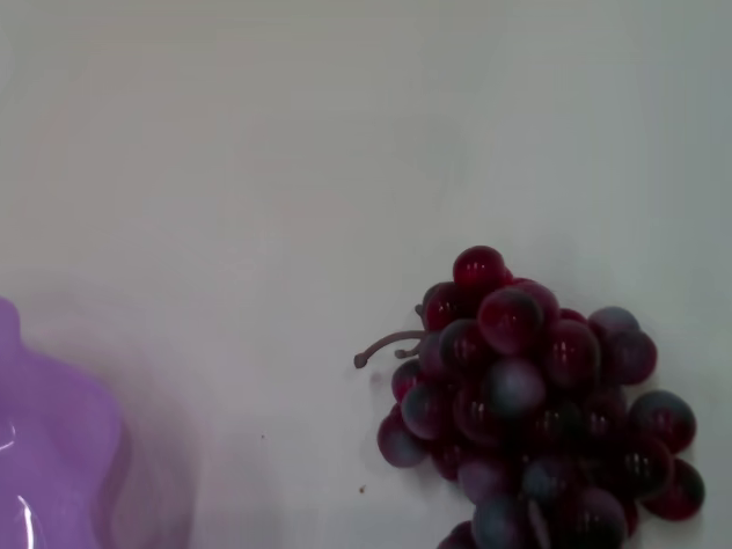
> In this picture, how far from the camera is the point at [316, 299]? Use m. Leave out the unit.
0.319
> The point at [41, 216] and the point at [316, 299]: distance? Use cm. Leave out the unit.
17.8
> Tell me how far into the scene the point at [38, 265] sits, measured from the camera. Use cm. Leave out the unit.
37.4
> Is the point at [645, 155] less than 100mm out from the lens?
nope
